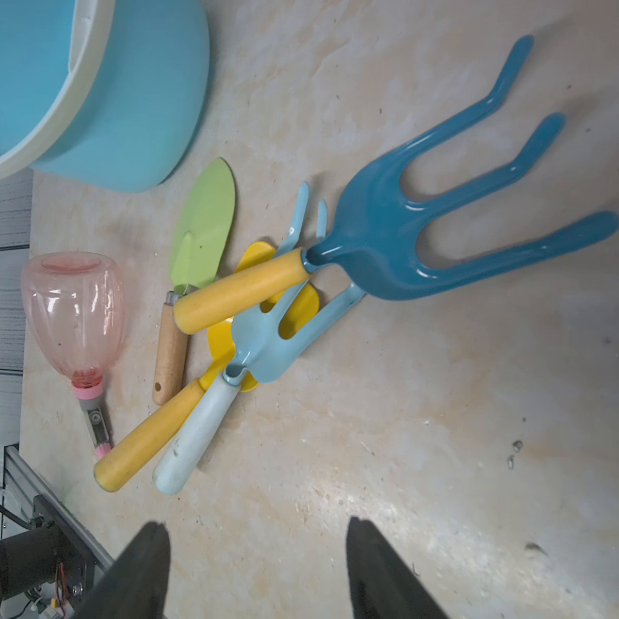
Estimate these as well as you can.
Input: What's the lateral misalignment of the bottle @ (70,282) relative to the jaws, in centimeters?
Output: left 16.1cm
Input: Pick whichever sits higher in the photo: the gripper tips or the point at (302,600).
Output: the gripper tips
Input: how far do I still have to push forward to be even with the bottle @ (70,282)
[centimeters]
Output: approx. 21.5cm
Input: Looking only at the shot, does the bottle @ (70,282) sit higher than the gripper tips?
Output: yes
